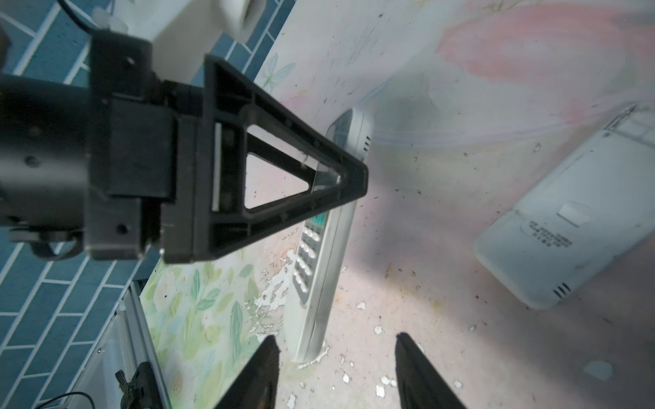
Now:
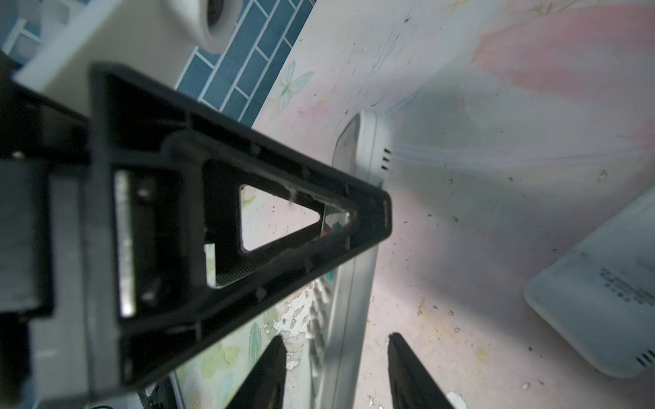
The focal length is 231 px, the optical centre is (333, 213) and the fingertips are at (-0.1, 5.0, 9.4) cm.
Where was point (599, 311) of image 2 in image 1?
[528, 256]
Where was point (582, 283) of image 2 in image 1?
[516, 235]
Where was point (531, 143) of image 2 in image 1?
[482, 123]
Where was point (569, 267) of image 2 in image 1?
[507, 223]
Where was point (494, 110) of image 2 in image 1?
[453, 95]
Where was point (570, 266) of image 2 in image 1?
[508, 222]
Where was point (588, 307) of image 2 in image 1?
[520, 254]
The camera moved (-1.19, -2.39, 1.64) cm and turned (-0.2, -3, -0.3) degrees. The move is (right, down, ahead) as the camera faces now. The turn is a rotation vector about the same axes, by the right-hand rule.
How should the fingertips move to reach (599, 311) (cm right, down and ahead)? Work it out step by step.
In image 1: (528, 256)
Lens distortion: small
Without the rotation = (528, 256) rotated by (0.2, 3, 0.3) degrees = (549, 258)
Disparity in y = 258 - 311 = -53 px
Pixels from centre = 258 - 213 = 45 px
Depth = (focal length * move down - pixels from centre * move ahead) / disparity = (231 * (-2.39) - 45 * 1.64) / (-53) = (-552.09 - 73.8) / (-53) = -625.89 / (-53) = 11.8 cm
Right of the camera ~ 13.7 cm
Down from the camera ~ 4.7 cm
From the fingertips = (right, down, depth) - fingertips = (13.7, 4.7, 11.8) - (-0.1, 5.0, 9.4) = (13.8, -0.3, 2.4) cm
Between the fingers? no
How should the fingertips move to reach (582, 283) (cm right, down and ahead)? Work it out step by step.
In image 1: (516, 235)
Lens distortion: small
Without the rotation = (516, 235) rotated by (0.2, 3, 0.3) degrees = (536, 236)
Disparity in y = 236 - 283 = -47 px
Pixels from centre = 236 - 213 = 23 px
Depth = (focal length * move down - pixels from centre * move ahead) / disparity = (231 * (-2.39) - 23 * 1.64) / (-47) = (-552.09 - 37.72) / (-47) = -589.81 / (-47) = 12.5 cm
Right of the camera ~ 13.6 cm
Down from the camera ~ 3.5 cm
From the fingertips = (right, down, depth) - fingertips = (13.6, 3.5, 12.5) - (-0.1, 5.0, 9.4) = (13.7, -1.5, 3.1) cm
Between the fingers? no
